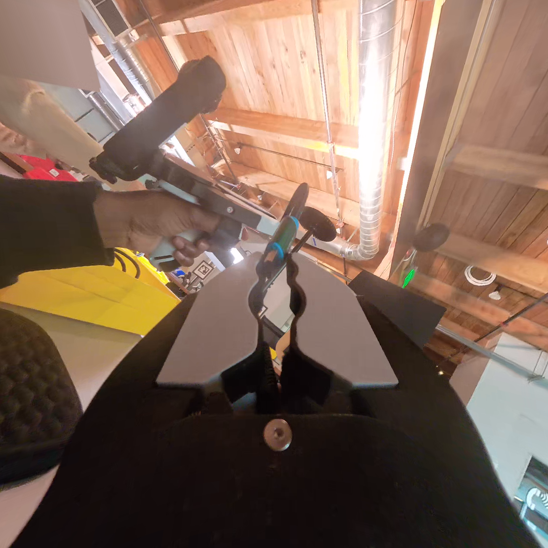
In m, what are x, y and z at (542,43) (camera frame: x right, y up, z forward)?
(1.769, 1.520, 1.511)

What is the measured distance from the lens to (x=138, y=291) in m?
0.42

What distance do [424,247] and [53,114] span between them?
3.28 meters

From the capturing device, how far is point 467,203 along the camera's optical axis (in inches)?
105.36

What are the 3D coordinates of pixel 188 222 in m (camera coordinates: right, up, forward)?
(-0.079, 0.049, 0.223)

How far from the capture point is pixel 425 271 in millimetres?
4110

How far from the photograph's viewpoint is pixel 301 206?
0.17 m

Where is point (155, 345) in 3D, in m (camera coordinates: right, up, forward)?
(-0.036, -0.022, 0.074)

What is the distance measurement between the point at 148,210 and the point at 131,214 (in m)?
0.01

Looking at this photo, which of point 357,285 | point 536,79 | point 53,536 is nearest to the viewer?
point 53,536

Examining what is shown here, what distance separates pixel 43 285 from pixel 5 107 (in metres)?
0.29

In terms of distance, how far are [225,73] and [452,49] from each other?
3.25 metres

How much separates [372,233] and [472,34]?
1.84 meters

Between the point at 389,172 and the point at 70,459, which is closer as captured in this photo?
the point at 70,459

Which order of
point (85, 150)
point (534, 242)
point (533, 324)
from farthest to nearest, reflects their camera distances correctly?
point (533, 324) → point (534, 242) → point (85, 150)

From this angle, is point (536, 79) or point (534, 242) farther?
point (534, 242)

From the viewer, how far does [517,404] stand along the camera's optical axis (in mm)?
3535

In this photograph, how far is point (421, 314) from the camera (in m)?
0.73

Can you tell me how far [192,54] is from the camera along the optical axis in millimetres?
3692

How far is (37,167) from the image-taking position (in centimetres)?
127.2

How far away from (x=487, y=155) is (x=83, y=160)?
2944mm

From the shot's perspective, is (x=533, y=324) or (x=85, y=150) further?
(x=533, y=324)

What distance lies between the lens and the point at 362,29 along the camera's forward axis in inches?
56.33
